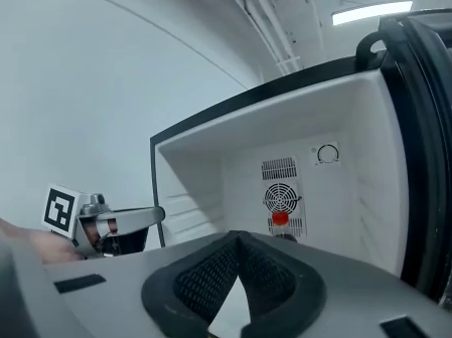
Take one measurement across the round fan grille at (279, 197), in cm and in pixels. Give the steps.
Actual span ≈ 8.2 cm
Edges: (265, 197), (298, 199)
Apparent span = √((298 - 265)² + (199 - 197)²) = 33 px
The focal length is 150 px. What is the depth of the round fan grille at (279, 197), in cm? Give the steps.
Distance = focal length × actual span / apparent span = 150 × 8.2 / 33 = 37.3 cm
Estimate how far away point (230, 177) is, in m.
0.449
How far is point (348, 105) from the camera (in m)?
0.162
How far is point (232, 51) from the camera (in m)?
1.628
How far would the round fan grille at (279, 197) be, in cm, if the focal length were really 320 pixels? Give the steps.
Distance = focal length × actual span / apparent span = 320 × 8.2 / 33 = 79.5 cm
